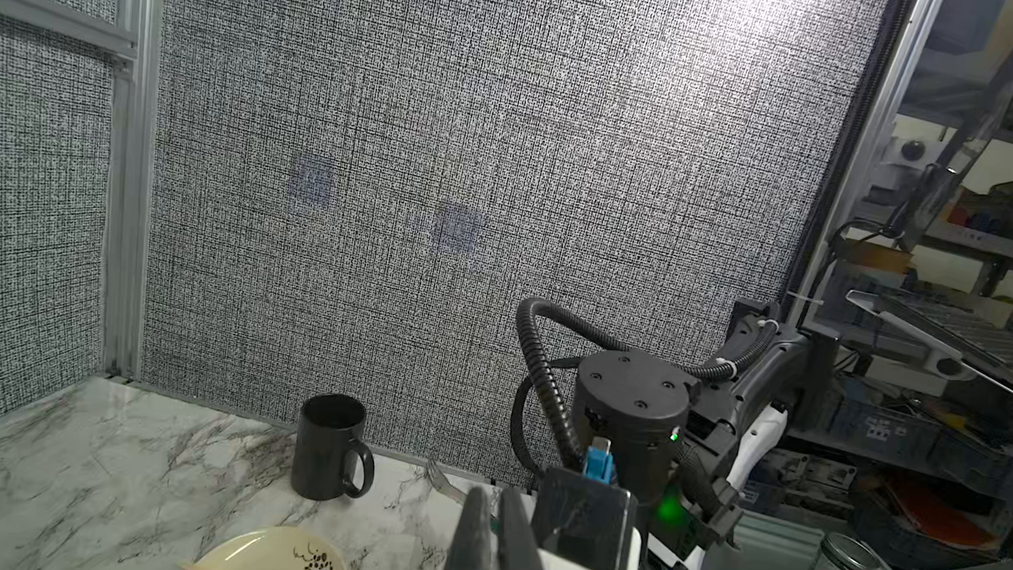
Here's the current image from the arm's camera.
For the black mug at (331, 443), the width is 9 cm.
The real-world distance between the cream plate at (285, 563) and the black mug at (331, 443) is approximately 12 cm.
